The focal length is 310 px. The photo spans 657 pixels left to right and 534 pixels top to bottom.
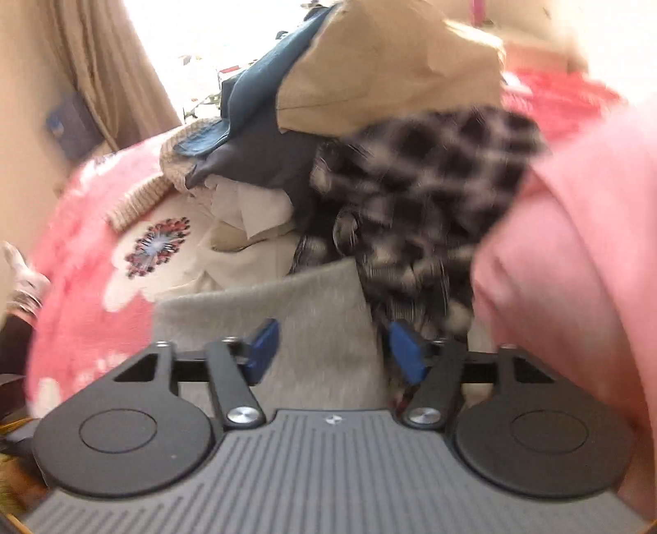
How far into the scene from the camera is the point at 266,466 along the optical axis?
0.140ft

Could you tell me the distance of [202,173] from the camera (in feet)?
1.113

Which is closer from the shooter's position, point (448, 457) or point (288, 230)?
point (448, 457)

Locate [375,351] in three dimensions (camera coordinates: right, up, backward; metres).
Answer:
(0.032, -0.066, -0.226)

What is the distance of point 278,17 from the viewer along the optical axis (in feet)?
6.001

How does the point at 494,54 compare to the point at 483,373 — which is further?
the point at 494,54

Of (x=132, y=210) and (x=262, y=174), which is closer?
(x=262, y=174)

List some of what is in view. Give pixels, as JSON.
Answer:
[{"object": "curtain", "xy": [103, 62]}]

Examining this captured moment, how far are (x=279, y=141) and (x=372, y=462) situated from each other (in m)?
0.312

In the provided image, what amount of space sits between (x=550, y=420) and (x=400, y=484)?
3.9 centimetres

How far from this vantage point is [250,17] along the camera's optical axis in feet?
5.799

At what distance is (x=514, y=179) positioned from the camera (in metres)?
0.249

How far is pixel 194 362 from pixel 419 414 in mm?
64

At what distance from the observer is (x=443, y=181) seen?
10.52 inches

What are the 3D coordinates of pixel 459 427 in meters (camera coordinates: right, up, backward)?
(0.025, -0.033, -0.052)

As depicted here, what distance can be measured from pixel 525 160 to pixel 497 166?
32 millimetres

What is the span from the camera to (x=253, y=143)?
313 mm

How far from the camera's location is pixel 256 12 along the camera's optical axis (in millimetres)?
1753
